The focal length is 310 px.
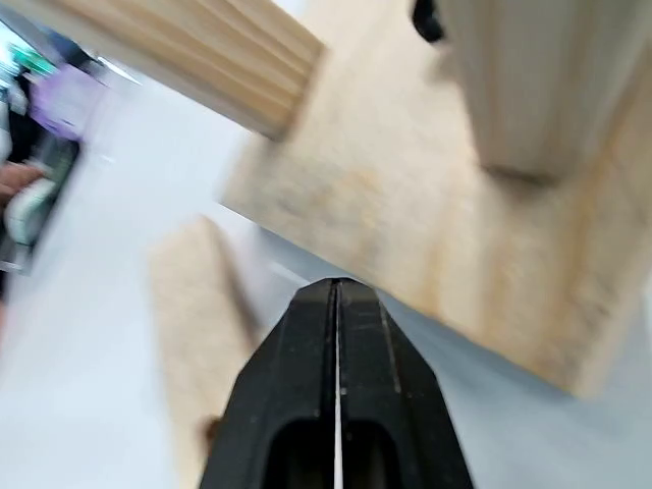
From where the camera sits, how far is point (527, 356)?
0.069 metres

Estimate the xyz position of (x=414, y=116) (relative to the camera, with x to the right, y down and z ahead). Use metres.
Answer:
(0.025, -0.046, 0.096)

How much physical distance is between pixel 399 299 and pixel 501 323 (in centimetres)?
2.5

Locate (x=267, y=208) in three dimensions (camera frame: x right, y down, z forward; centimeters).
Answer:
(-2.7, -2.4, 12.6)

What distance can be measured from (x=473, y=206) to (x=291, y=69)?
0.286 feet

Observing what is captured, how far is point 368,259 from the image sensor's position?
9.5 cm

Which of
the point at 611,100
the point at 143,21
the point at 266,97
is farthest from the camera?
the point at 266,97

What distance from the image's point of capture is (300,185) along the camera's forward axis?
0.118 m

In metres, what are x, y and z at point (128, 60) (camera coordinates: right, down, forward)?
(-0.060, -0.061, 0.091)

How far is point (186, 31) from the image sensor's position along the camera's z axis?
9.1 cm

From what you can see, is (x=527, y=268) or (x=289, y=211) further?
(x=289, y=211)

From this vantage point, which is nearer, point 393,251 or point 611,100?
point 611,100

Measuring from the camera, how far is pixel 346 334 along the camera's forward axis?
0.222 feet

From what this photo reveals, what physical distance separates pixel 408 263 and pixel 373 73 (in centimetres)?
7.0

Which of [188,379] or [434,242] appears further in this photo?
[188,379]

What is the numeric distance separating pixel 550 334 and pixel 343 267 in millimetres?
57

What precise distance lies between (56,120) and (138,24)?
575 mm

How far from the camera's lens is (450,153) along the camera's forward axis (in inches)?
3.43

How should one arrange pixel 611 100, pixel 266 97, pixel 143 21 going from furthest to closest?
pixel 266 97
pixel 143 21
pixel 611 100

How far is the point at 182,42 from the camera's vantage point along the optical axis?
3.59 inches

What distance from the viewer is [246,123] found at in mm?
119

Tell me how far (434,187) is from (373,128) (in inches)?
1.27

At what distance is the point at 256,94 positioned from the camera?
0.112m
